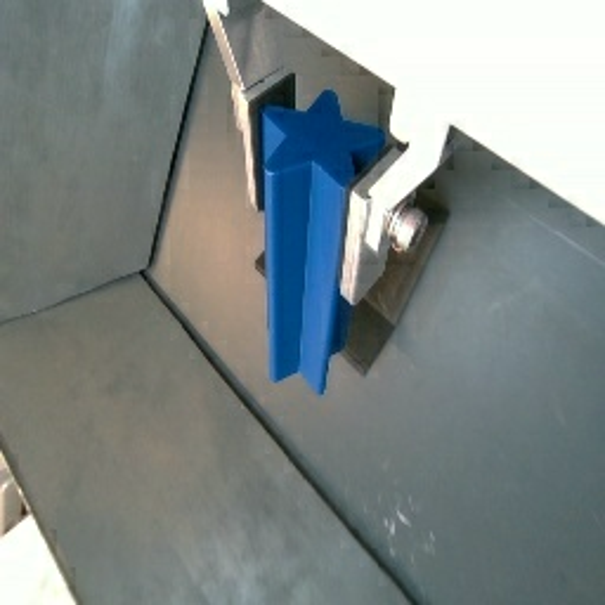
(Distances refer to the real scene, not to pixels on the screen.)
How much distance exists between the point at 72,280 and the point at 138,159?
0.147 metres

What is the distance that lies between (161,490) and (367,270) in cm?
32.4

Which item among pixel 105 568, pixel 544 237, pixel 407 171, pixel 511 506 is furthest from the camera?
pixel 105 568

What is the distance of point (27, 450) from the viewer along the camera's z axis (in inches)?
15.43

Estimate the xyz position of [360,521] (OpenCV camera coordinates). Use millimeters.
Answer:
(61, 154, 343)

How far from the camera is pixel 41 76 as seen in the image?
1.162ft

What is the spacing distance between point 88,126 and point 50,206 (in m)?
0.086

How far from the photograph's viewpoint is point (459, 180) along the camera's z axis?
263mm

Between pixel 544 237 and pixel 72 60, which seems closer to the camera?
pixel 544 237

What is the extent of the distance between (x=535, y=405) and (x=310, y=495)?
20.0cm

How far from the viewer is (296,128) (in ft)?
0.412

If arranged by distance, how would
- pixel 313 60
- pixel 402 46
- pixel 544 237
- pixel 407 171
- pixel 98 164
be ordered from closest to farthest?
pixel 402 46 < pixel 407 171 < pixel 544 237 < pixel 313 60 < pixel 98 164

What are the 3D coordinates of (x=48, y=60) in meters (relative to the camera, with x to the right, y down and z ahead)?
(-0.236, -0.174, 0.349)

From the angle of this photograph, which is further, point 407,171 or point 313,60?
point 313,60

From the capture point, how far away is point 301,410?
362 mm

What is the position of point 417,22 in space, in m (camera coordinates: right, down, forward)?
(0.025, -0.043, 0.074)

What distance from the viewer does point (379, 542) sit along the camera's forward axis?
1.101 feet

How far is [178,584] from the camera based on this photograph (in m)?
0.335

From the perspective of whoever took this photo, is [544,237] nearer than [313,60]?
Yes

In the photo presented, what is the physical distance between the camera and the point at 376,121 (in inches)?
11.36

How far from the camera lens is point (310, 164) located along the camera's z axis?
0.118m

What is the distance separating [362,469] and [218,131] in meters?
0.283

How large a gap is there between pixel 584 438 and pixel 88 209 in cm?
48.0
